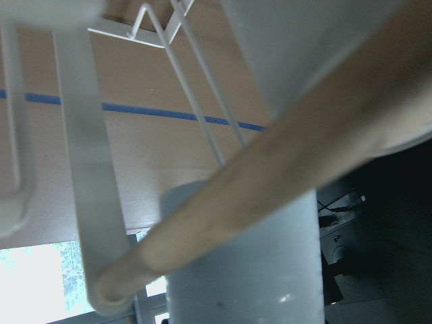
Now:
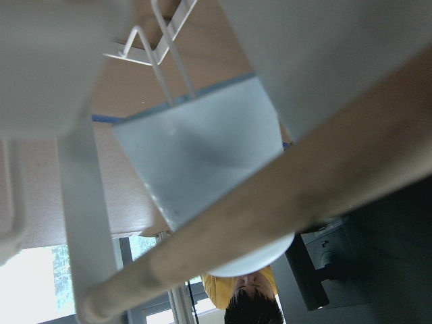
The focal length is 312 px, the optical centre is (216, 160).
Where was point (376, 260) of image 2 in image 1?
[392, 253]
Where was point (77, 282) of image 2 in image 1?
[88, 264]
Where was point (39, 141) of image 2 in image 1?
[47, 131]
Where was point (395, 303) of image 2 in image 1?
[412, 297]
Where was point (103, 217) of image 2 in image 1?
[115, 198]
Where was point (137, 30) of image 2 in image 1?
[146, 8]
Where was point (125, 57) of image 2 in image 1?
[133, 38]
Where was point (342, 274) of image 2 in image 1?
[356, 269]
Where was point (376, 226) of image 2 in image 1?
[391, 218]
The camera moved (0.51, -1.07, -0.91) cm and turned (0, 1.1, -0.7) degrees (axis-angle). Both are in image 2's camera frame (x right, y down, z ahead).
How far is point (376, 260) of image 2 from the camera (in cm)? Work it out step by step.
Same point in image 1: (392, 253)
Lens distortion: small
With the camera's turn undone = (392, 253) rotated by (0, -1.1, 0.7) degrees = (383, 254)
Parallax in x = 383 − 376 = 7 px, too small to triangulate
Depth ≈ 47.0 cm
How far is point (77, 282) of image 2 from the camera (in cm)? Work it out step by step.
Same point in image 1: (88, 264)
Lens distortion: small
With the camera's turn undone = (88, 264) rotated by (0, -1.1, 0.7) degrees = (80, 263)
Parallax in y = 263 − 282 = -19 px
Pixels from centre = 263 − 160 = 103 px
Depth = (focal length × move down − pixels from centre × move ahead) / parallax = (312 × (-1.07) − 103 × (-0.91)) / (-19) = (-333.84 − (-93.73)) / (-19) = -240.11 / (-19) = 12.6 cm
